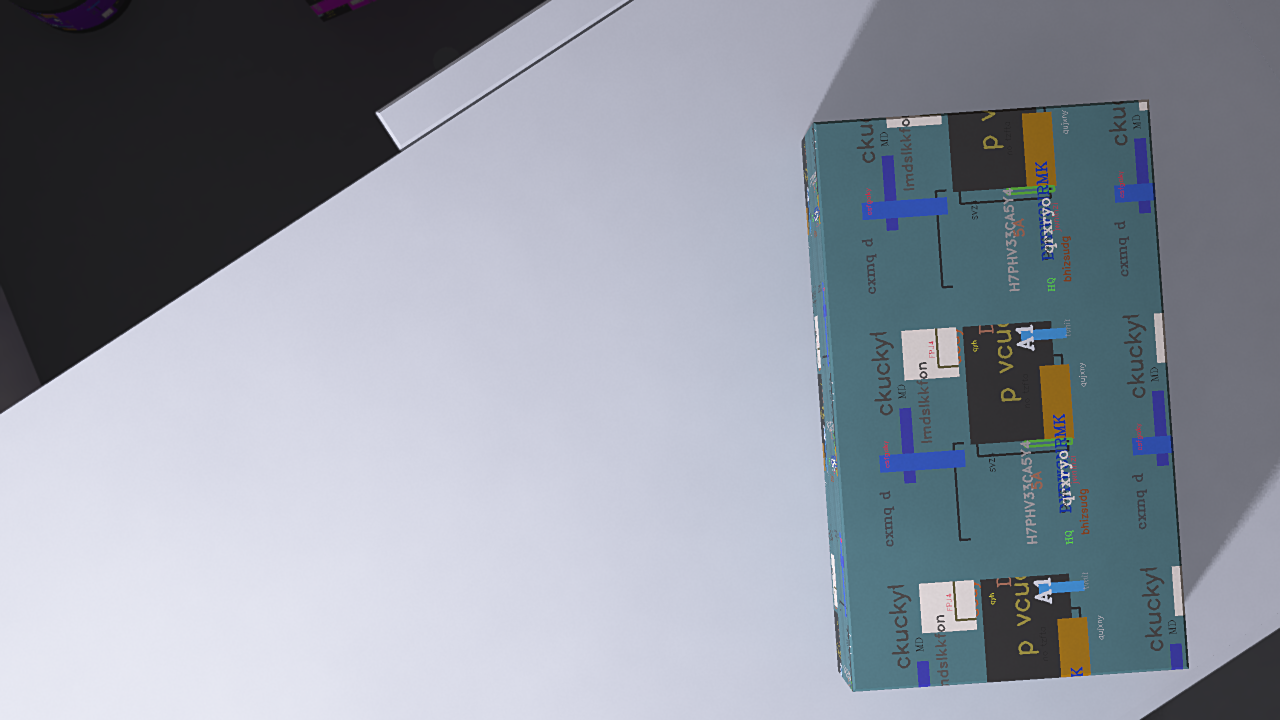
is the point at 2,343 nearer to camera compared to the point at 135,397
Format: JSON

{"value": false}

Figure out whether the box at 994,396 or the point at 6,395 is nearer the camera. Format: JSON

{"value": "box at 994,396"}

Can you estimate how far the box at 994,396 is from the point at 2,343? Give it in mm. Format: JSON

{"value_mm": 745}

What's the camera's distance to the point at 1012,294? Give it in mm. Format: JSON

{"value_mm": 838}

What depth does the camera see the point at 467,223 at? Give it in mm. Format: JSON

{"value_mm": 902}

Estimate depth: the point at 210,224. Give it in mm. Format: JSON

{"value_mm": 1509}

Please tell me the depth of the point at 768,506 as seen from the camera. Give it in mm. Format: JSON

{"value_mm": 901}

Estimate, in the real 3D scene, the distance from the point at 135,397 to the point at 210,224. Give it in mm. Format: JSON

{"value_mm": 616}

